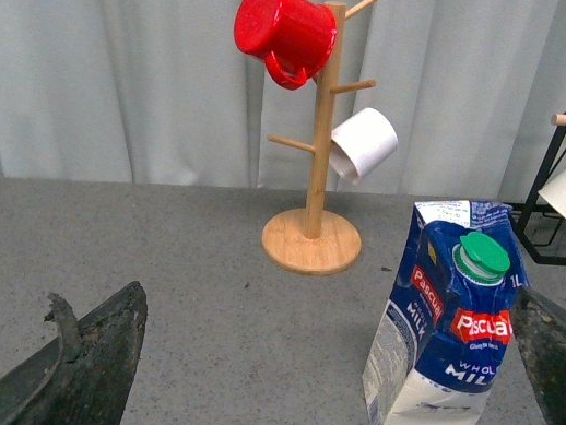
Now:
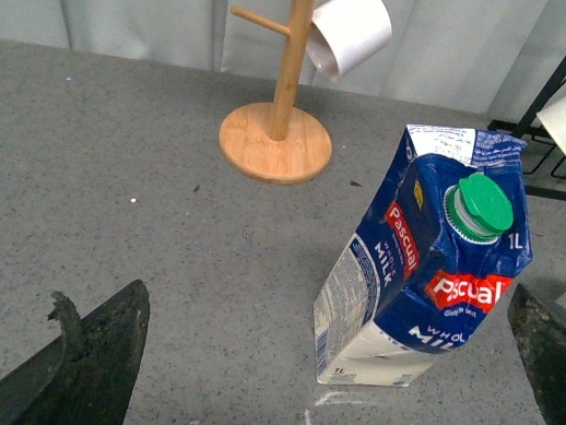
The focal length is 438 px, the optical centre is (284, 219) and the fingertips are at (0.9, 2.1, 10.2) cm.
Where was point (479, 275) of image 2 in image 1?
[493, 312]
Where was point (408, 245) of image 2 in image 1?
[433, 299]
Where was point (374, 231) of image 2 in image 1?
[404, 294]
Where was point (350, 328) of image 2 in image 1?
[396, 385]
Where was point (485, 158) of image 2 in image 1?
[481, 222]
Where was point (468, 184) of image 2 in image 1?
[468, 239]
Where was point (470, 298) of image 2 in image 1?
[490, 334]
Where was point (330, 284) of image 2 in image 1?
[374, 352]
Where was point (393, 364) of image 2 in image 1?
[442, 418]
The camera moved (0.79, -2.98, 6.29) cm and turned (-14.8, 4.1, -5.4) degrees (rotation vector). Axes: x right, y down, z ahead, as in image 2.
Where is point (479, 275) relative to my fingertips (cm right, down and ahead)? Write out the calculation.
In image 1: (493, 312)
Lens distortion: small
With the camera's turn undone = (493, 312) rotated by (14.8, -4.1, 5.4) degrees = (447, 213)
Shift in y = 213 - 275 = -62 px
Pixels from centre = 213 - 219 = -6 px
Depth = (focal length * move down - pixels from centre * move ahead) / shift = (438 * (-2.98) - (-6) * 6.29) / (-62) = (-1305.24 - (-37.74)) / (-62) = -1267.5 / (-62) = 20.4 cm
Right of the camera = (x - centre x) * depth / focal length = (479 - 284) * 20.4 / 438 = 9.1 cm
Down from the camera = (y - centre y) * depth / focal length = (275 - 219) * 20.4 / 438 = 2.6 cm
Offset = (right, down, depth) - fingertips = (9.1, 2.6, 20.4) - (0.9, 2.1, 10.2) = (8.2, 0.5, 10.2) cm
Would closing now pinch that exact spot? no
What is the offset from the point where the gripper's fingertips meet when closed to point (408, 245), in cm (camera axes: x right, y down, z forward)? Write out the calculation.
In image 1: (433, 299)
Lens distortion: small
With the camera's turn undone = (433, 299) rotated by (14.8, -4.1, 5.4) degrees = (394, 196)
Shift in y = 196 - 245 = -49 px
Pixels from centre = 196 - 219 = -23 px
Depth = (focal length * move down - pixels from centre * move ahead) / shift = (438 * (-2.98) - (-23) * 6.29) / (-49) = (-1305.24 - (-144.67)) / (-49) = -1160.57 / (-49) = 23.7 cm
Right of the camera = (x - centre x) * depth / focal length = (408 - 284) * 23.7 / 438 = 6.7 cm
Down from the camera = (y - centre y) * depth / focal length = (245 - 219) * 23.7 / 438 = 1.4 cm
Offset = (right, down, depth) - fingertips = (6.7, 1.4, 23.7) - (0.9, 2.1, 10.2) = (5.8, -0.7, 13.5) cm
Would closing now pinch that exact spot? no
